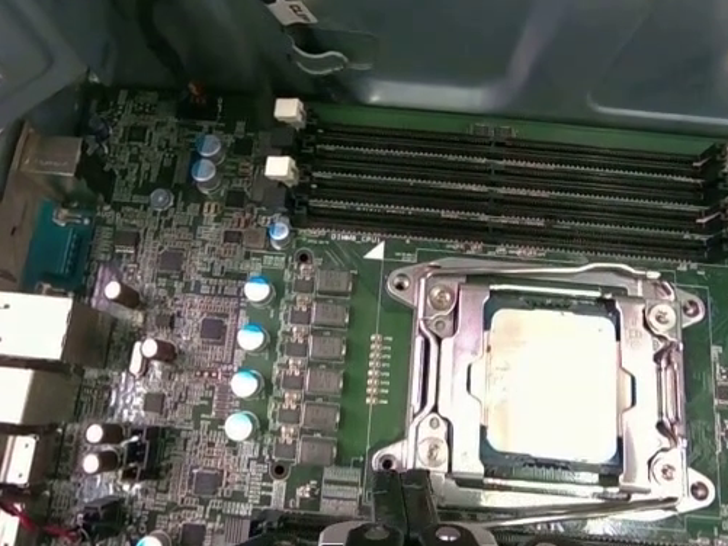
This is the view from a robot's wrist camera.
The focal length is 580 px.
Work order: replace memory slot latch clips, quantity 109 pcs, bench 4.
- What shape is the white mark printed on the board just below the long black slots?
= It's a small solid triangle.
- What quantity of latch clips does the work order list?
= 109 pcs
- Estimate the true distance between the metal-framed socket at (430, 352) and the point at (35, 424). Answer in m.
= 0.116
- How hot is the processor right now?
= Can't tell from a photo.
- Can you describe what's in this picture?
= A top-down view of a green motherboard in a metal case, with a processor in its socket, long black memory slots, capacitors and ports along the left edge.
